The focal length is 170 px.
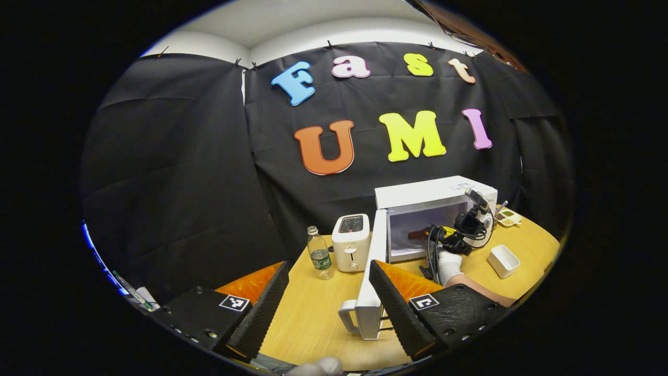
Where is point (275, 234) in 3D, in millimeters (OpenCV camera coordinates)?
(-314, 279, 862)

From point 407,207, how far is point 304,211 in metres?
0.579

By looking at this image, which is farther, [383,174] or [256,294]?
[383,174]

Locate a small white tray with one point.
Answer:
(503, 261)

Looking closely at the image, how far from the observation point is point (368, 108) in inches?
30.02

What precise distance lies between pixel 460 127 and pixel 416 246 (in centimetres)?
79.8

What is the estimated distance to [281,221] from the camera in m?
0.892

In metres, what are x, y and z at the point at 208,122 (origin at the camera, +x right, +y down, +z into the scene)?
(-0.570, -0.351, 0.551)

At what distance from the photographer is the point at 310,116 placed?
79.0cm

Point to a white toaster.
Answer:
(350,242)

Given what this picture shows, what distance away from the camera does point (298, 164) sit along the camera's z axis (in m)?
0.822

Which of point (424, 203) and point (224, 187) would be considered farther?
point (224, 187)

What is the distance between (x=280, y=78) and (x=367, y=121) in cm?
59.7

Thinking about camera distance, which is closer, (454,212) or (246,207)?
(454,212)

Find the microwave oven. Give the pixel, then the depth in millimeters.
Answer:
(433, 190), 476 millimeters

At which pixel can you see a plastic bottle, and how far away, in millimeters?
(318,253), 441 millimeters

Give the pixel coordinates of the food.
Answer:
(417, 234)

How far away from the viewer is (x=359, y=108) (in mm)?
766

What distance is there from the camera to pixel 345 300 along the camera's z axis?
0.359 m

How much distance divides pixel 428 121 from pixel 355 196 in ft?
2.032

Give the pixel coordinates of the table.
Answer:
(308, 324)

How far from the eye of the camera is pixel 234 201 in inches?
26.67

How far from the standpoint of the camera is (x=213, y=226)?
571 mm
